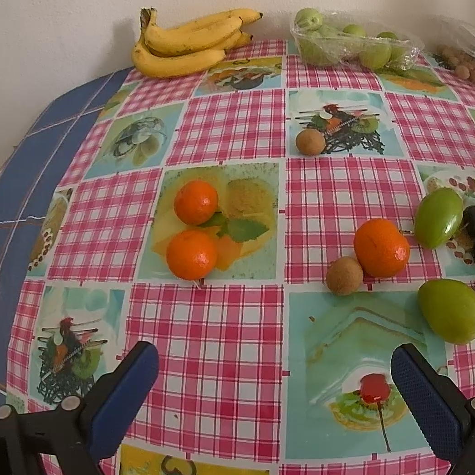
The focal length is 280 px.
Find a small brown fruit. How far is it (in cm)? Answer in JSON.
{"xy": [344, 277], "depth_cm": 17.2}
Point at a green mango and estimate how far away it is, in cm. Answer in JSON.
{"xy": [451, 305], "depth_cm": 14.9}
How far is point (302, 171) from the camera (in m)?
0.24
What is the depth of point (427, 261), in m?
0.19
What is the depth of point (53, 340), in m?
0.19
